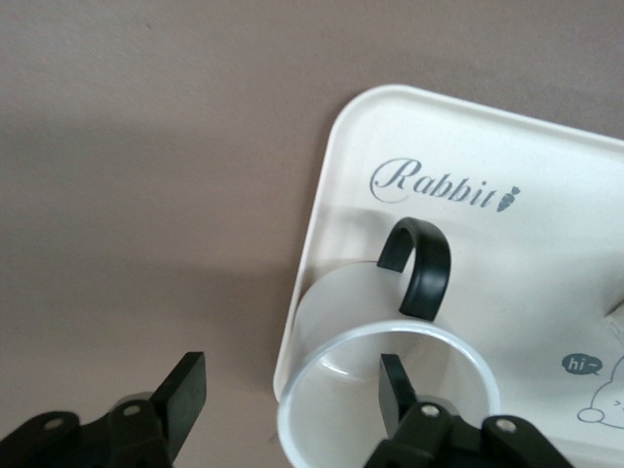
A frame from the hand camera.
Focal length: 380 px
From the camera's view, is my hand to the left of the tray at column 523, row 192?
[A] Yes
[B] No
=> A
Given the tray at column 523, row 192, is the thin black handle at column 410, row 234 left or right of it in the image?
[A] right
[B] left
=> B
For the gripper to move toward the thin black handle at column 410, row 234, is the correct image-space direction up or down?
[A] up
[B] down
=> A
